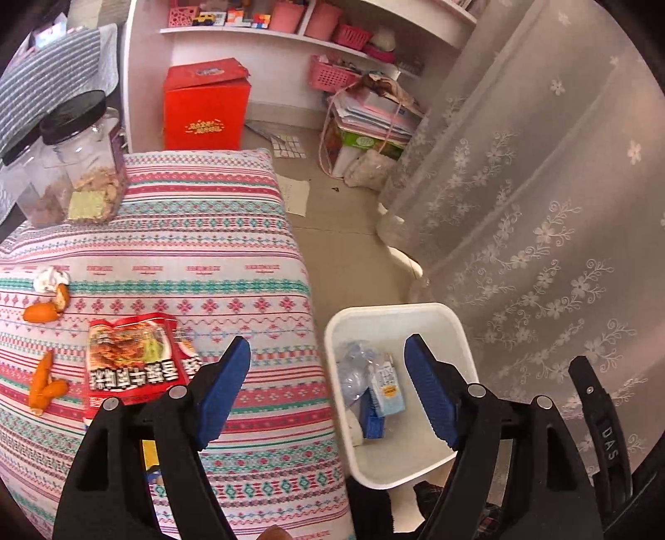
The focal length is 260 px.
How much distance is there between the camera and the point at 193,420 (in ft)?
0.20

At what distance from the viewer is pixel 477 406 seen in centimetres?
6.1

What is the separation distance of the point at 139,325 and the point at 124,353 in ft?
0.09

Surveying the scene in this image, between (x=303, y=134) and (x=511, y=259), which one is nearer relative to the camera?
(x=511, y=259)

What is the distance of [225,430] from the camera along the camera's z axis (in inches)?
7.55

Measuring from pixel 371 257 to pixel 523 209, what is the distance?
1.497 ft

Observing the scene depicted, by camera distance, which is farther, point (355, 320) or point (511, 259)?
point (511, 259)

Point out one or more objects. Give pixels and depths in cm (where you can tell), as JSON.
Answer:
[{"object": "crumpled white tissue", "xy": [49, 277]}, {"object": "counter", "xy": [233, 249], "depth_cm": 29.4}, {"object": "red snack bag", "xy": [133, 357], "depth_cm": 13.9}]

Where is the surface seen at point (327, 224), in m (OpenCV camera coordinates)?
(0.000, -0.151, 0.751)

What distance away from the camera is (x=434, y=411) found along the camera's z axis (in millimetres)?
75

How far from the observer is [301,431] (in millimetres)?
214

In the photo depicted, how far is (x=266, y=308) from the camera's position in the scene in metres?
0.27

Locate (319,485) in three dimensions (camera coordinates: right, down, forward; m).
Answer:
(-0.008, 0.205, 0.186)

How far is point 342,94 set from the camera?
68.4cm

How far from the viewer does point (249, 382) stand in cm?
22.5

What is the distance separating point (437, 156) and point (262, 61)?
79.8 centimetres

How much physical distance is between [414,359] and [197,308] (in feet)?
0.74

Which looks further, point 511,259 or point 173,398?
point 511,259
